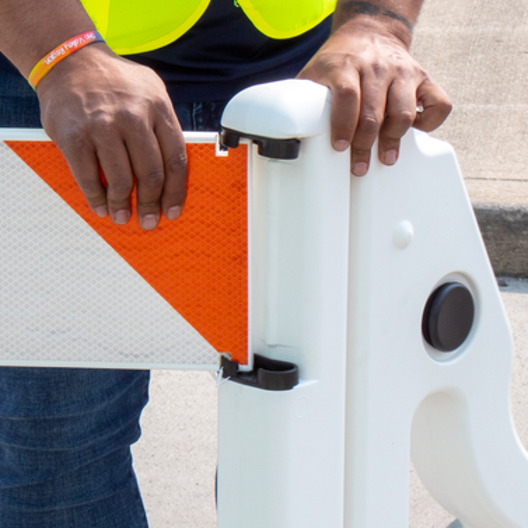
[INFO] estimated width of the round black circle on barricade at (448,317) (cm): 6
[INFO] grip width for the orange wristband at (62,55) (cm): 1
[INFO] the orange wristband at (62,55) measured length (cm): 7
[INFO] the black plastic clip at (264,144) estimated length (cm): 6
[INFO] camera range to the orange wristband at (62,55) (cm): 105
